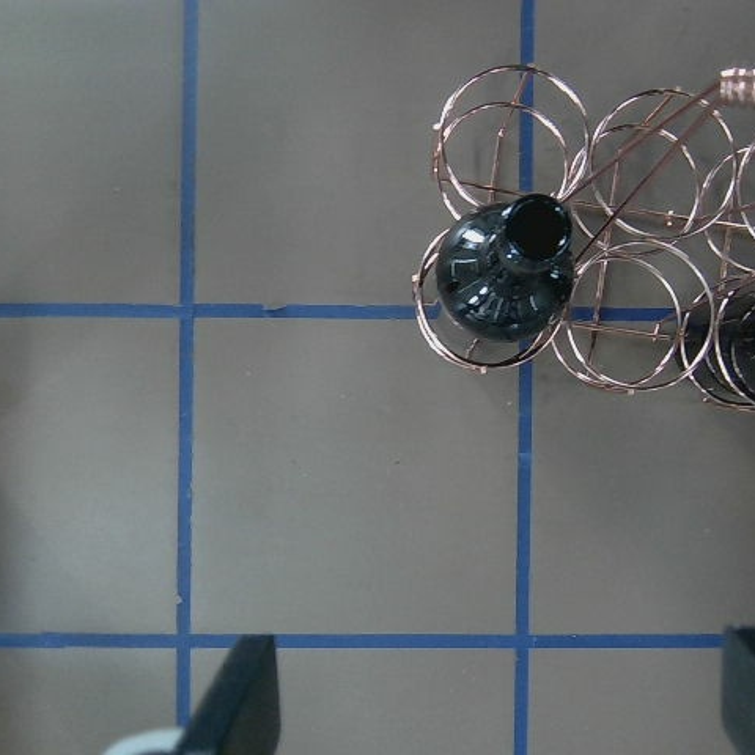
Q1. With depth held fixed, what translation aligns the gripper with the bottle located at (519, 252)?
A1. 17 millimetres right, 95 millimetres up

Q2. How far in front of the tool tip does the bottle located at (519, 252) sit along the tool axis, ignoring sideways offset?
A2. 123 millimetres

